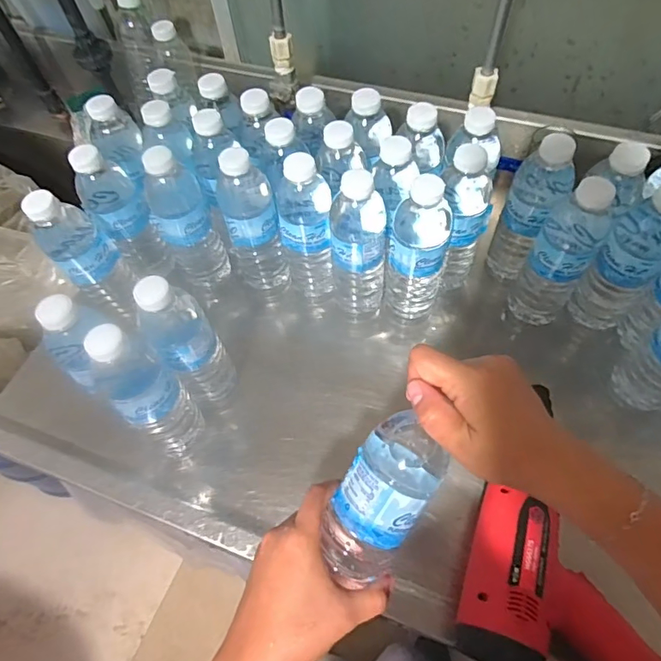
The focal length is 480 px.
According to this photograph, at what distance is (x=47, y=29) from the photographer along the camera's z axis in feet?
2.711

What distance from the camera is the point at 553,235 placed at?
0.487m

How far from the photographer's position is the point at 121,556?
1.341m

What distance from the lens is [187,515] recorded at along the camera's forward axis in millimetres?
513

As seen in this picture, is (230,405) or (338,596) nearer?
(338,596)

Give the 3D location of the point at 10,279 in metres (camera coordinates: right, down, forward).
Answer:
(-0.469, -0.075, 0.708)

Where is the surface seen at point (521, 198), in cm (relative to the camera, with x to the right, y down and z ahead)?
(20.6, -14.3, 52.1)

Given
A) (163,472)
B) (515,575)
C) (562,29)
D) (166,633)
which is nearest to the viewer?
(515,575)

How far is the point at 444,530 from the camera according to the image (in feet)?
1.639

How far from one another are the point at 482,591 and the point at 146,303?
0.376 meters

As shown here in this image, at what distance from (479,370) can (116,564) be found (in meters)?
1.374

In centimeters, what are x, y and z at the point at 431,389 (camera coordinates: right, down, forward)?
(6.4, 3.8, 30.9)

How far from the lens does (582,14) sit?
0.600 m

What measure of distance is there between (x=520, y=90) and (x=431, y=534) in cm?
61.0

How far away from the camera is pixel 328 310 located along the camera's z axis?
641mm

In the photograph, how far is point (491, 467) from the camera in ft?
0.986

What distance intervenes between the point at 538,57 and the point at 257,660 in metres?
0.743

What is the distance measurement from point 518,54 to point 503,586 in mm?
648

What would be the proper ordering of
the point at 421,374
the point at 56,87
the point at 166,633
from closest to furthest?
the point at 421,374
the point at 56,87
the point at 166,633

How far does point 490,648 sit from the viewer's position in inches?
15.72

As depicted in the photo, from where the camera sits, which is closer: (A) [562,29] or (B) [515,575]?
(B) [515,575]

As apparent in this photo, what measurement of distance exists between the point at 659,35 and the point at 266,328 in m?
0.606

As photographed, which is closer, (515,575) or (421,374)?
(421,374)
